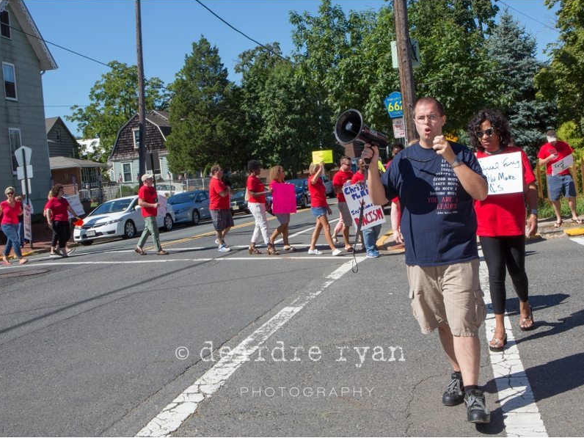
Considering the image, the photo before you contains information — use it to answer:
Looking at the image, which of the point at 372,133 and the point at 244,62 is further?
the point at 244,62

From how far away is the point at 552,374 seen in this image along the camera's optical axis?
4602mm

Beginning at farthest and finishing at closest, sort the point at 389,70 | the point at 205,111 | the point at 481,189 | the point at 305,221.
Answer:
the point at 205,111 > the point at 389,70 > the point at 305,221 > the point at 481,189

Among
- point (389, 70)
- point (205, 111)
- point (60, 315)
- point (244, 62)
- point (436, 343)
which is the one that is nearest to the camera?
point (436, 343)

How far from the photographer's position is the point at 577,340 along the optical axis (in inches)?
210

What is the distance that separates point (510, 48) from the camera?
1128 inches

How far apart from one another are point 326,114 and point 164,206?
39257mm

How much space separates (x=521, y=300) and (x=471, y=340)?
2.06 meters

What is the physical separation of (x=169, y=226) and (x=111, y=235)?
4.03 meters

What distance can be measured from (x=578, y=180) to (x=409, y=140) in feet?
23.7

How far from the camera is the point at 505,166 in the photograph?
5457mm

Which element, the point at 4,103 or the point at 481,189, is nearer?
the point at 481,189

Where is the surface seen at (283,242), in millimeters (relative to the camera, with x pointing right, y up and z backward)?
(-183, -511, -13904)

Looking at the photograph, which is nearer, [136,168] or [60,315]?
[60,315]

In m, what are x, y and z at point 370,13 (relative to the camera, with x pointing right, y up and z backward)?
(3.77, 9.90, -30.68)

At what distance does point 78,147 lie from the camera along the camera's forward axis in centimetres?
6940

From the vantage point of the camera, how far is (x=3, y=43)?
29395mm

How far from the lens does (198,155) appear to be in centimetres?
5245

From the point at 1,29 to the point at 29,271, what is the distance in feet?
67.8

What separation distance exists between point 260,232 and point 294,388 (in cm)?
863

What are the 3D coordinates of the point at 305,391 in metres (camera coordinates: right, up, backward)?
(0.10, -1.26, -4.68)

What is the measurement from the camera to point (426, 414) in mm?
4073

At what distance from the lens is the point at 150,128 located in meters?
62.5
